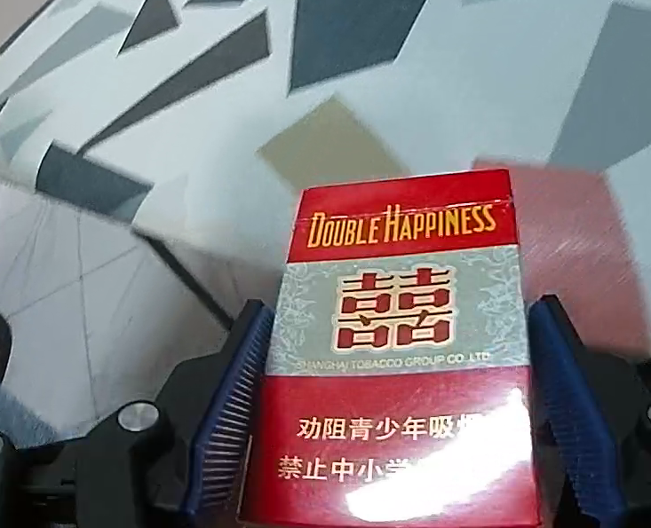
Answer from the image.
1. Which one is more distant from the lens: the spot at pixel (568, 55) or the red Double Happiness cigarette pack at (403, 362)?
spot at pixel (568, 55)
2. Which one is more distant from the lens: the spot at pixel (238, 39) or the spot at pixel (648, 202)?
spot at pixel (238, 39)
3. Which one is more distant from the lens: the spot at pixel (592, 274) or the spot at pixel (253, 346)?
spot at pixel (592, 274)
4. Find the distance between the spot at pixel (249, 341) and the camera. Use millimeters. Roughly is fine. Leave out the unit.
109
